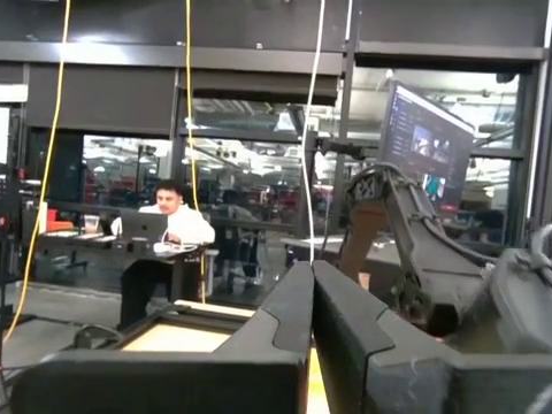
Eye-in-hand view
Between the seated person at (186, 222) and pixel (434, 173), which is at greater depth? the seated person at (186, 222)
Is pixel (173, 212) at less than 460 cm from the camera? yes
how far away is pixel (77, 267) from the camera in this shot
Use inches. 144 in
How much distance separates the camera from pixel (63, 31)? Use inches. 130 in
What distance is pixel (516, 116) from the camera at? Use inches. 130 in
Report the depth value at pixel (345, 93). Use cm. 325 cm
